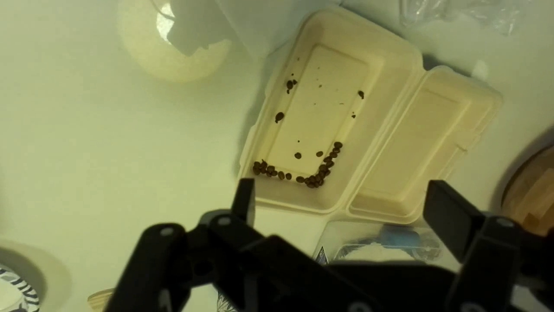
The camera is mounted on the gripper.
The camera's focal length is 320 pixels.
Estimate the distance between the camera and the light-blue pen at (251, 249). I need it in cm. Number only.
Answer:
Light-blue pen not visible
Estimate the distance that separates pixel (336, 234) and pixel (87, 44). I need it in cm. Number only.
Answer:
41.0
